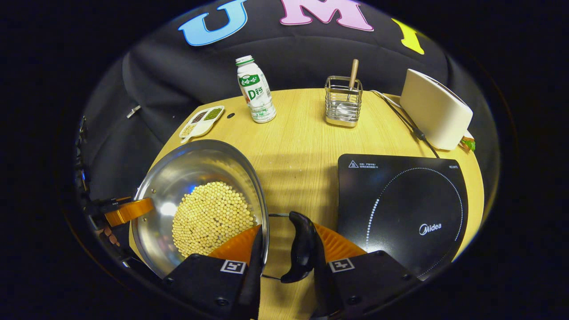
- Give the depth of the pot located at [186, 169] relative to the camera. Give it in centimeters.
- 20.4 cm
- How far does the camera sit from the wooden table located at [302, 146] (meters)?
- 0.285 m
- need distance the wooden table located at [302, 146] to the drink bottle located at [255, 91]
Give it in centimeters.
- 17.4 cm
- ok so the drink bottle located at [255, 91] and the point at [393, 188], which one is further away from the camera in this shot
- The drink bottle located at [255, 91]
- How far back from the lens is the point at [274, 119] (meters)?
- 0.362 m
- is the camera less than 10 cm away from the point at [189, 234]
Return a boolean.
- False
